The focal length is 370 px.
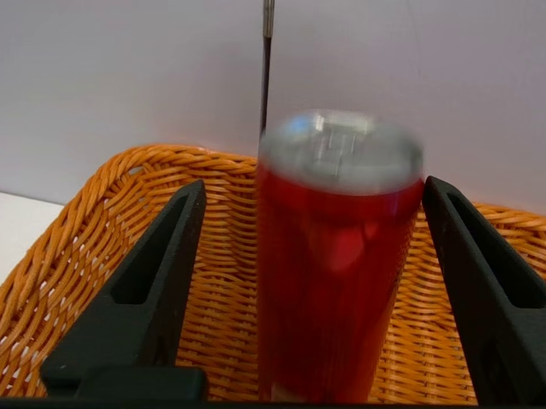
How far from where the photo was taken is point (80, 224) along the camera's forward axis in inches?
7.28

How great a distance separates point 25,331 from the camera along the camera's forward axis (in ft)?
0.515

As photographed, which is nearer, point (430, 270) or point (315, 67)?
point (315, 67)

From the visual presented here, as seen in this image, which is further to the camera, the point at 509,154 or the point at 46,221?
the point at 46,221

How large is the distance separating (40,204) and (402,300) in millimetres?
292

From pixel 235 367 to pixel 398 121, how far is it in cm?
16.6

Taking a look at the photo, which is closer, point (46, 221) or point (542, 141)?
point (542, 141)

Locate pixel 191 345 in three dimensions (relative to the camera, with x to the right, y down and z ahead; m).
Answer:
(-0.048, 0.084, 0.219)

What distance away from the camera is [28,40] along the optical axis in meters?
0.204

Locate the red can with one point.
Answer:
(336, 272)

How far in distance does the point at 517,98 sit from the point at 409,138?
5.1 centimetres

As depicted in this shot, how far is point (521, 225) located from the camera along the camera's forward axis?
20.3cm

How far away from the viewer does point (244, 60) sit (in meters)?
0.187

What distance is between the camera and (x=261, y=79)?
0.193 metres

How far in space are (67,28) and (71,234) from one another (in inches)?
4.27

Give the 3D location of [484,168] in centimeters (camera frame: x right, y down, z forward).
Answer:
(11.7, -2.0, 20.2)

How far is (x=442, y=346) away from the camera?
0.230m

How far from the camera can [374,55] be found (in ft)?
0.564
